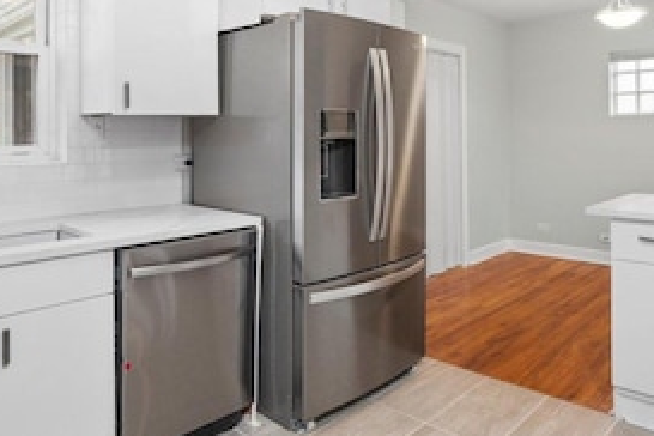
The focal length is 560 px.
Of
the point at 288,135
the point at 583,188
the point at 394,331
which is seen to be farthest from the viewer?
the point at 583,188

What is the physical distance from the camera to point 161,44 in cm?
238

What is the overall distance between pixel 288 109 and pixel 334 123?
256 mm

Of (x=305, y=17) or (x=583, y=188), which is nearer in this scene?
(x=305, y=17)

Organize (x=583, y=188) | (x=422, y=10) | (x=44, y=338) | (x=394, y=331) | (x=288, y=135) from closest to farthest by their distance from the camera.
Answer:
(x=44, y=338) < (x=288, y=135) < (x=394, y=331) < (x=422, y=10) < (x=583, y=188)

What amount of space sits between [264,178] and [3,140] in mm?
1191

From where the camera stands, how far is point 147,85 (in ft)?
7.73

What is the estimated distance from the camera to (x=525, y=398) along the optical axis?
9.43 feet

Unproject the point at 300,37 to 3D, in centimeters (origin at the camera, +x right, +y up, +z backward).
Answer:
(-12, 77, -226)

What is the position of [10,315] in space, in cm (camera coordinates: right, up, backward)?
(-102, -29, -183)

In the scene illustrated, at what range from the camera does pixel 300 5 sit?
8.32ft

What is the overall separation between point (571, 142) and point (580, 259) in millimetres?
1168

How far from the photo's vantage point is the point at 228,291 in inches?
94.1

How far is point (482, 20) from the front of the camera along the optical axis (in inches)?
215

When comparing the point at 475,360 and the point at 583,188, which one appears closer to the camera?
the point at 475,360

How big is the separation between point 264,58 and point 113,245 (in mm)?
1011

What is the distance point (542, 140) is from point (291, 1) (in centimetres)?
418

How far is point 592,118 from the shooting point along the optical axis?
18.3ft

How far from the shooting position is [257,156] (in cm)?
249

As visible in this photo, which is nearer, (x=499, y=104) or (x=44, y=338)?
(x=44, y=338)

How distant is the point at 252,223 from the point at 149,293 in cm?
52

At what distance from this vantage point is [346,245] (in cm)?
257

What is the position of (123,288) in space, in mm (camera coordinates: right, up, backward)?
(-744, -235, -2064)
